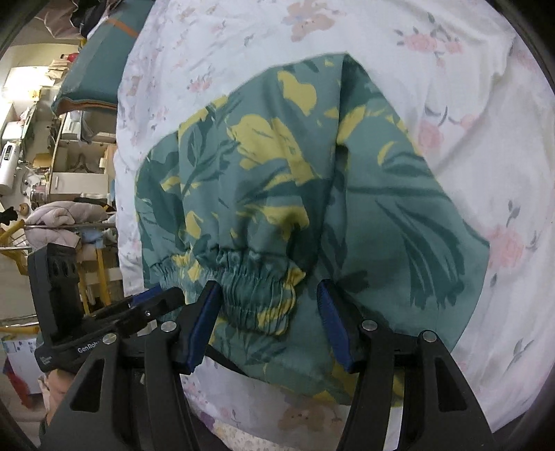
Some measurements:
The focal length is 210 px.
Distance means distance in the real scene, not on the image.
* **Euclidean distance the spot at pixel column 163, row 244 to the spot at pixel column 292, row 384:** 5.9 inches
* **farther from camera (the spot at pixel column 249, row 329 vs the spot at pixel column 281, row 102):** the spot at pixel column 249, row 329
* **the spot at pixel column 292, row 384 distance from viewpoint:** 4.3 inches
